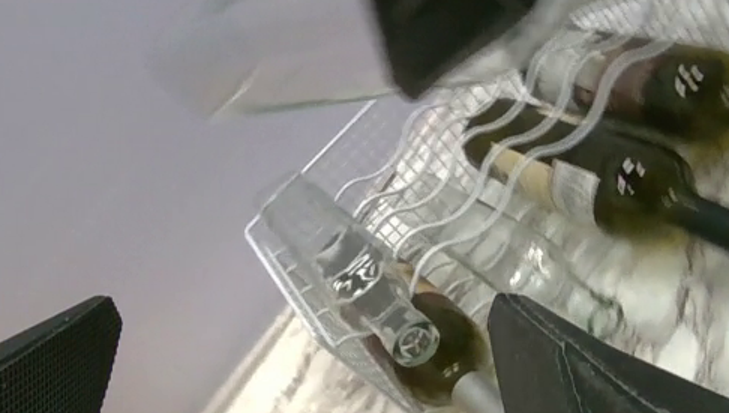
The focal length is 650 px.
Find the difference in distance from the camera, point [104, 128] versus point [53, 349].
519 millimetres
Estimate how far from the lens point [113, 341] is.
144 millimetres
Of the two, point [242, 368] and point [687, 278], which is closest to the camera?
Point [687, 278]
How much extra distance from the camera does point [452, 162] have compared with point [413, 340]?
354 millimetres
